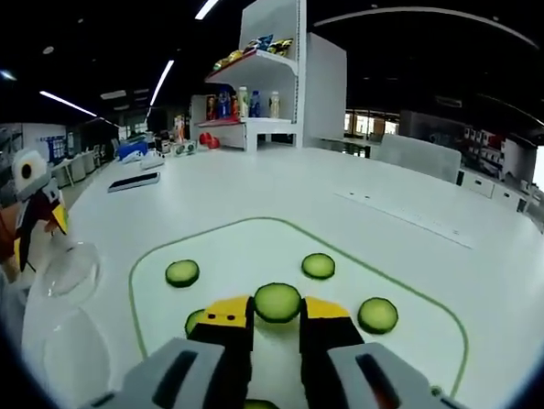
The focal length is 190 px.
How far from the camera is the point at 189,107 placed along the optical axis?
5378mm

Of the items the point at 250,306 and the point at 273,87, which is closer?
the point at 250,306

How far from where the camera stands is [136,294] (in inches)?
4.88

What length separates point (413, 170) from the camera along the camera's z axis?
29.38 inches

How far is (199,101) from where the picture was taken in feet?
17.916

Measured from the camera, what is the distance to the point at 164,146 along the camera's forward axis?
3.201ft

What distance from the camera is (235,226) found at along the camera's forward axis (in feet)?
0.794

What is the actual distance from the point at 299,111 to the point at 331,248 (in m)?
0.995

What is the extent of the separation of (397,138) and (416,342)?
3.254 ft

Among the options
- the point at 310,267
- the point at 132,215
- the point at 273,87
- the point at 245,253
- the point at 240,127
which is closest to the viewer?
the point at 310,267

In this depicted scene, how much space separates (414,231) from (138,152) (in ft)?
3.857

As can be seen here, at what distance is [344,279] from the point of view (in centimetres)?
15.4

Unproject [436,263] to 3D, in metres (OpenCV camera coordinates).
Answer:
(0.192, 0.069, 0.158)

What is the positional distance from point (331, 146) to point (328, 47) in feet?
5.672

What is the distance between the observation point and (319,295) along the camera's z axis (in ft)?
0.455

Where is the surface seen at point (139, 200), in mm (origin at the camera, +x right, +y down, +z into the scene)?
(-274, -9, 334)

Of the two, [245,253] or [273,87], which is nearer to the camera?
[245,253]

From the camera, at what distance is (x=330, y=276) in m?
0.157

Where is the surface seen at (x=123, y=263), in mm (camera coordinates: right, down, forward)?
(-168, 66, 163)

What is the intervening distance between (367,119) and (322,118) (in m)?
3.055

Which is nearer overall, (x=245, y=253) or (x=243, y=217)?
(x=245, y=253)

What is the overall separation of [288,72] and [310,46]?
197.6 centimetres

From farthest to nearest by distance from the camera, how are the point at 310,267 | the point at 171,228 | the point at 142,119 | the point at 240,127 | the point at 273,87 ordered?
the point at 142,119, the point at 273,87, the point at 240,127, the point at 171,228, the point at 310,267
